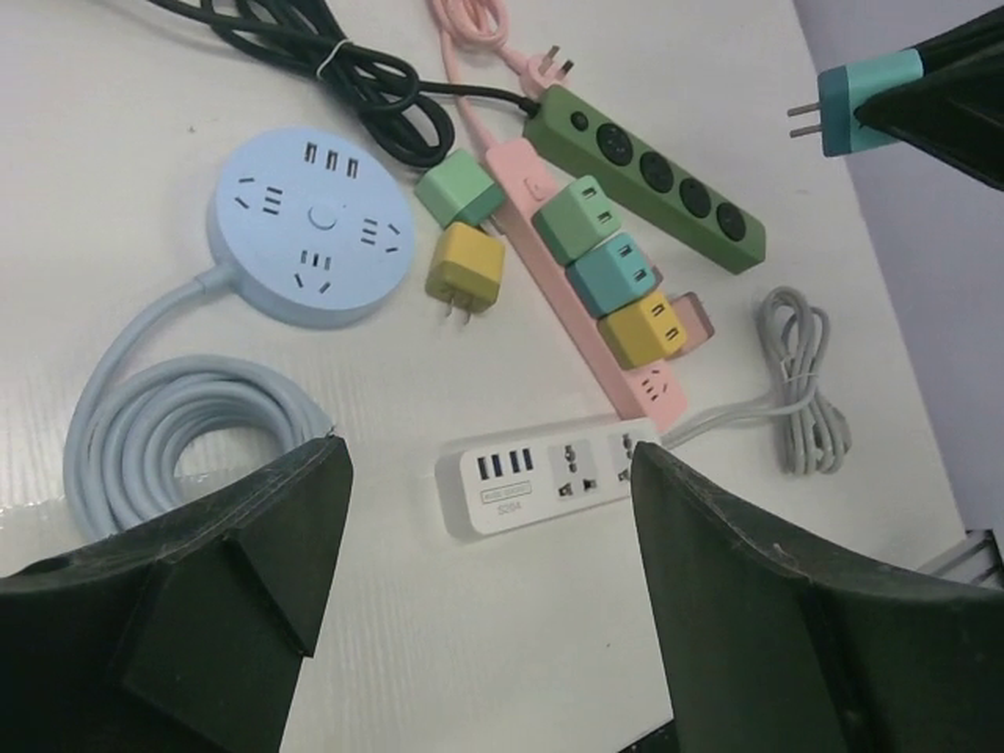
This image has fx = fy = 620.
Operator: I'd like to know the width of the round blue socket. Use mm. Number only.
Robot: 106
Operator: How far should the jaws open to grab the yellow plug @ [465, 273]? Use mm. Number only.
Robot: 44
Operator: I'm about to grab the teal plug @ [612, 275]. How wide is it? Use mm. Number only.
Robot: 50
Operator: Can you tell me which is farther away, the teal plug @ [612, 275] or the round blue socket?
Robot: teal plug
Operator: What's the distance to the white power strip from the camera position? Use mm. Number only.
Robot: 364
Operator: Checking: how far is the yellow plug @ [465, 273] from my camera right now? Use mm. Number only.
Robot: 375
